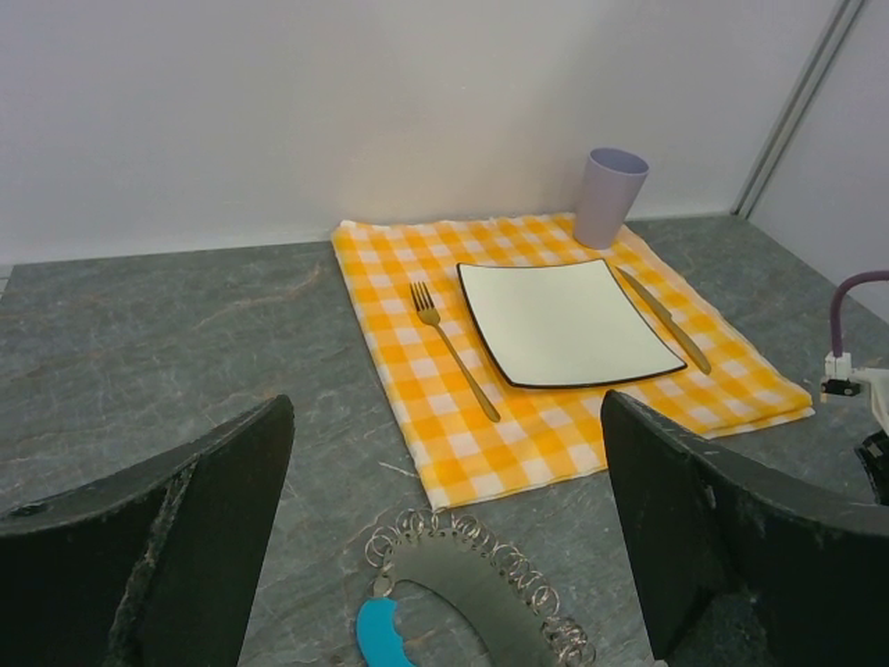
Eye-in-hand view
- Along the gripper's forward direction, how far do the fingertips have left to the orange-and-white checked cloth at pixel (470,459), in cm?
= 15
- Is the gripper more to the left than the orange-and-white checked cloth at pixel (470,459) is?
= Yes.
